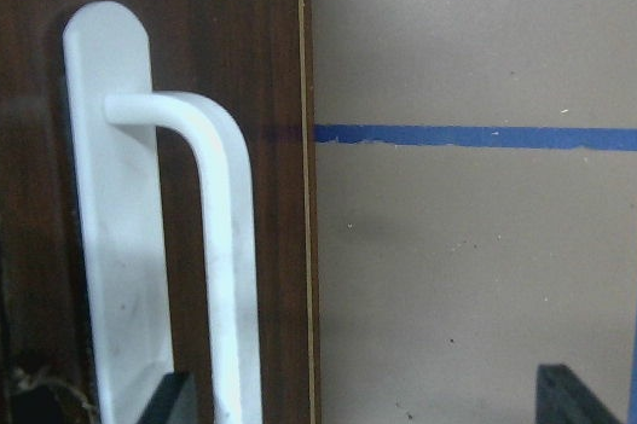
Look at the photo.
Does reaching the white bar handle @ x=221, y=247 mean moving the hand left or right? Left
